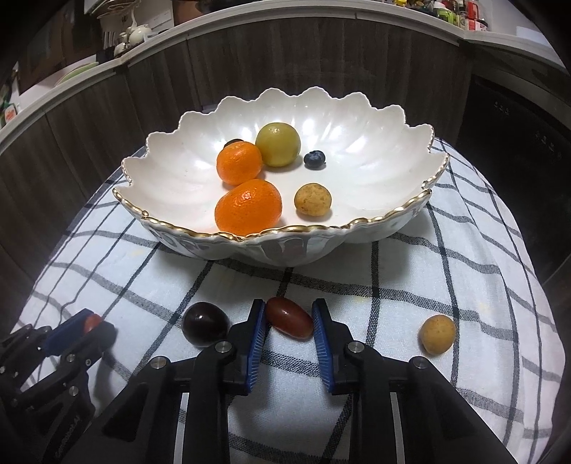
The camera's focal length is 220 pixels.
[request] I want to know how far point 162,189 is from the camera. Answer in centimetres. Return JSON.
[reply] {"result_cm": 17.4}
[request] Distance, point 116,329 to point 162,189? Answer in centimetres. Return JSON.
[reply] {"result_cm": 12.9}
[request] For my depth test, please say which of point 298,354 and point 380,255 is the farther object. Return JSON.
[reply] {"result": "point 380,255"}
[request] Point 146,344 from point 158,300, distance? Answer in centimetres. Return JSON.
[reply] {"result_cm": 3.4}
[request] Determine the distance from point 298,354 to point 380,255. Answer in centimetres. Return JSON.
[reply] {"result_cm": 8.8}
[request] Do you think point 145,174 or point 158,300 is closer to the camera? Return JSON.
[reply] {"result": "point 158,300"}
